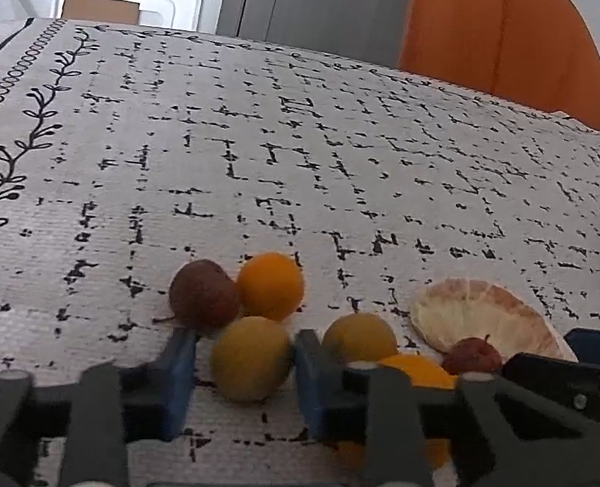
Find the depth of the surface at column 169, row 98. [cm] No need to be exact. 32
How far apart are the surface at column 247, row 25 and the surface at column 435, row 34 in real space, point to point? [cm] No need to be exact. 107
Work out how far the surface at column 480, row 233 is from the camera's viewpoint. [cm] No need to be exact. 29
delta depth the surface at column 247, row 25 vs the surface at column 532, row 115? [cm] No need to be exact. 106
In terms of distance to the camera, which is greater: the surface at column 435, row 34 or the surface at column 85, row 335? surface at column 435, row 34
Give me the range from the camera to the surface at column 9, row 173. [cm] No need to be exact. 21
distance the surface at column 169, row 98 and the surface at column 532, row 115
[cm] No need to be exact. 42
